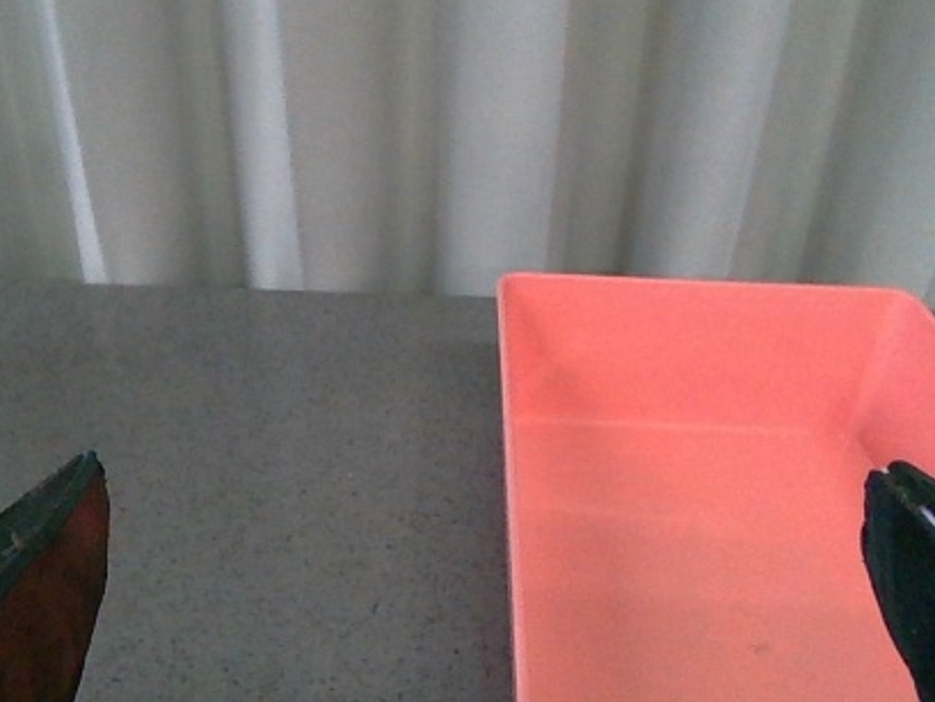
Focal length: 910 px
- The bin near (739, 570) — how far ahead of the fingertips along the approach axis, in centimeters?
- 25.4 cm
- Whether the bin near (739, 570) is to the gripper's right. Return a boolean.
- true
